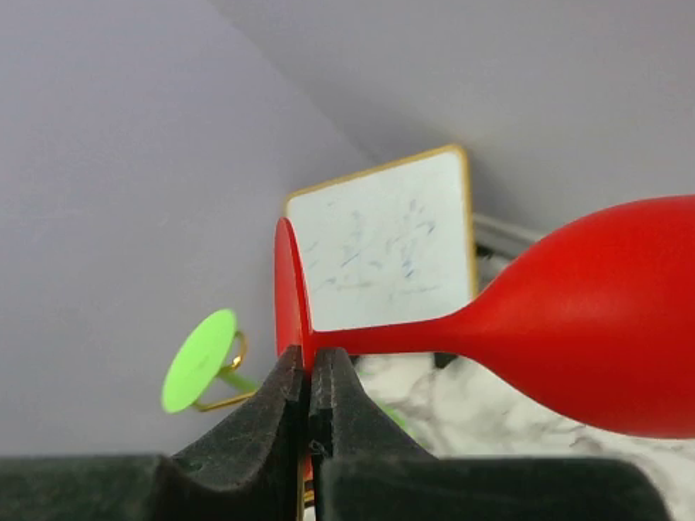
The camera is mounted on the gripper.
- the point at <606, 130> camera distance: 0.391 metres.
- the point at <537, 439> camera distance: 0.487 metres.
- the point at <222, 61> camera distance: 0.707 metres.
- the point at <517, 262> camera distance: 0.174 metres.
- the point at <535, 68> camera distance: 0.385 metres.
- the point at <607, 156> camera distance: 0.416 metres.
